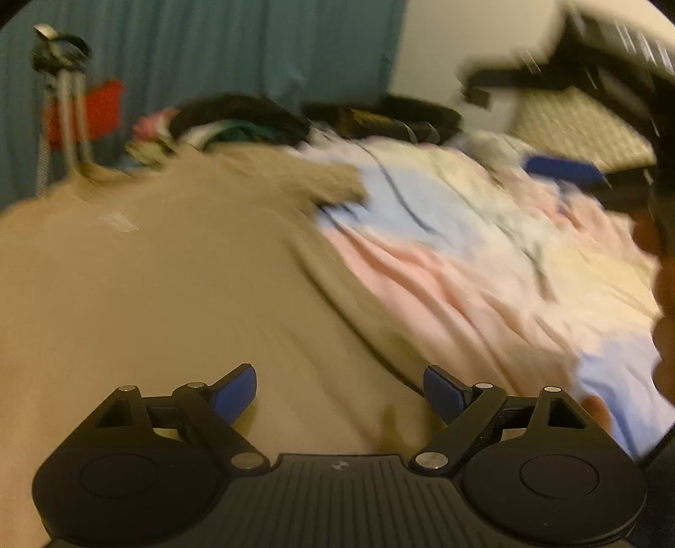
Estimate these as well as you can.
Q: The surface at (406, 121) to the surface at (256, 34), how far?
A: ~96.2 cm.
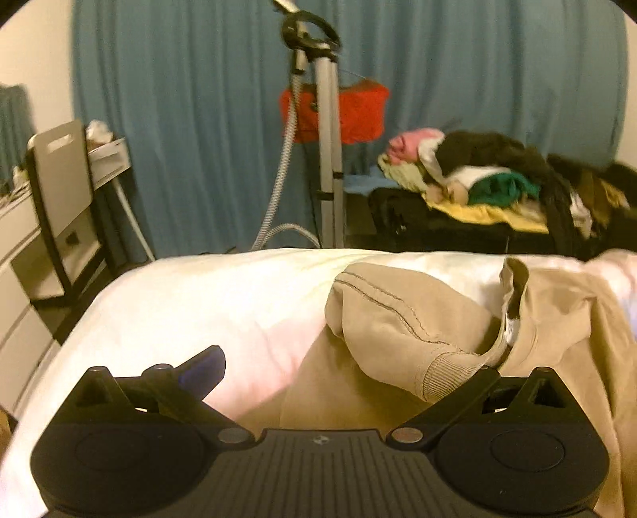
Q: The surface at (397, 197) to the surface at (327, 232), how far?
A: ~28.2 cm.
